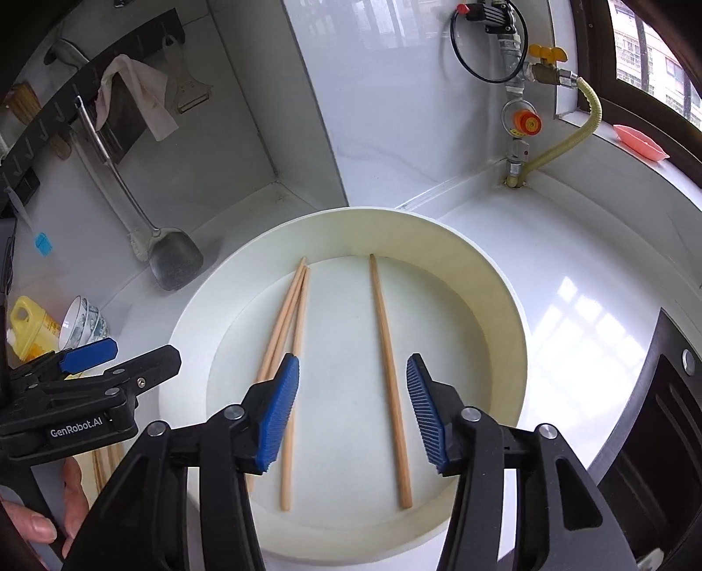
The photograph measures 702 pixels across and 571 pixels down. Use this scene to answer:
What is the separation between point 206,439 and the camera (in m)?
0.06

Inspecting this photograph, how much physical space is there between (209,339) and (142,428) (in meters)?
0.16

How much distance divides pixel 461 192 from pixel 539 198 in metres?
0.14

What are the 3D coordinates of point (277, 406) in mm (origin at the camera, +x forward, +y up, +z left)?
(86, -37, 26)

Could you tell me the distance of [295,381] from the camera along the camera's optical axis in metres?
0.11

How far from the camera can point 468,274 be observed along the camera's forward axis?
0.684ft

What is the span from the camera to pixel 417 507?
136mm

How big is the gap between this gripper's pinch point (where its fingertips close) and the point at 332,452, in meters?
0.09

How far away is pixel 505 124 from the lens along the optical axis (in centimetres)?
25.5

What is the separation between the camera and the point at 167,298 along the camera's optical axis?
1.251 feet

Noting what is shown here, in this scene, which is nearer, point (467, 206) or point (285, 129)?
point (285, 129)

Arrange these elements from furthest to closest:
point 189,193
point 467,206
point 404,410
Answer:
point 189,193, point 467,206, point 404,410

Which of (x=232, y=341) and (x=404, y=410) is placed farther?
(x=232, y=341)

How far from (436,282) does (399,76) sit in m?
0.21

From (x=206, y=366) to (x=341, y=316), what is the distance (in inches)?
5.81

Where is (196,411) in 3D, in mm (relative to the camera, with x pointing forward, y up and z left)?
(202, -103, 143)

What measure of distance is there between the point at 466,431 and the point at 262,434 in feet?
0.20

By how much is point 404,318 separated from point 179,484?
0.21 meters

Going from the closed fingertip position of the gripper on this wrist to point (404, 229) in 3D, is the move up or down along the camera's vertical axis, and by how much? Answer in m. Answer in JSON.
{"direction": "up", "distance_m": 0.101}

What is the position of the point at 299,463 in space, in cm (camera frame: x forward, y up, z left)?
(17.3, -12.3, 4.0)

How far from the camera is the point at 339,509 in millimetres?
147

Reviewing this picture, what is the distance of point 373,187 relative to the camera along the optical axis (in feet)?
0.89

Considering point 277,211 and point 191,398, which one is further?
point 277,211

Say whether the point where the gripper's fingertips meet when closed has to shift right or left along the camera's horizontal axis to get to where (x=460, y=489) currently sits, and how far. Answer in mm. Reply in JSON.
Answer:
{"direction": "right", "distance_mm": 26}

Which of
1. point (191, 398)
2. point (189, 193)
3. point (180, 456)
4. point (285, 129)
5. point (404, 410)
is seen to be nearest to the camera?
point (180, 456)

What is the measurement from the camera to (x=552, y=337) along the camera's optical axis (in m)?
0.20

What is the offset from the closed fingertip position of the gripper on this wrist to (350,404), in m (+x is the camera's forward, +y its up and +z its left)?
(0.067, -0.044, 0.002)
